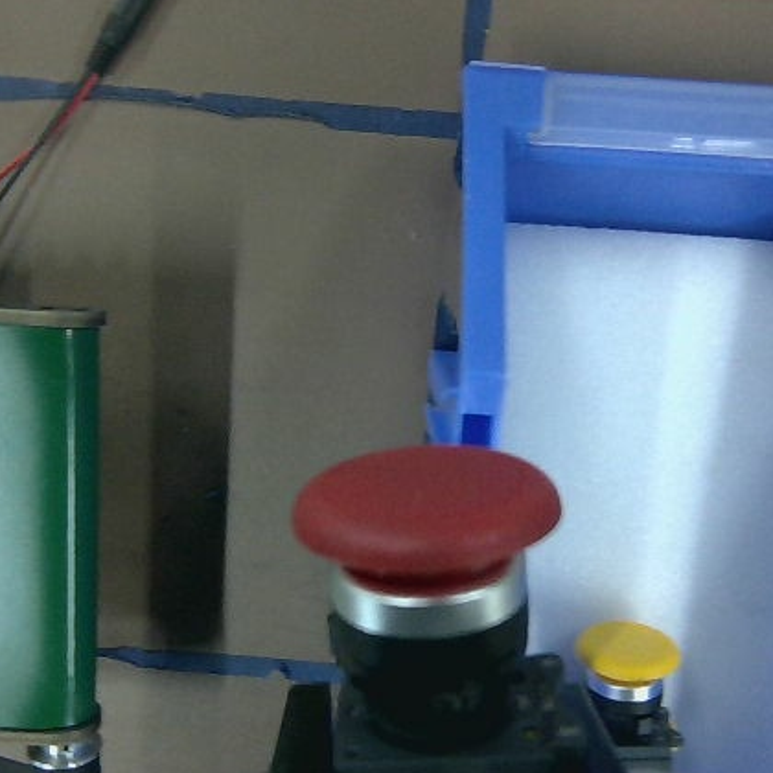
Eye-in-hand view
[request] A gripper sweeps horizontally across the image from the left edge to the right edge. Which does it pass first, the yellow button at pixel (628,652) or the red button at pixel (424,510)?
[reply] The red button.
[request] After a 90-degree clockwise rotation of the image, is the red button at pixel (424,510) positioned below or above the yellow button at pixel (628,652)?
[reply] Above.
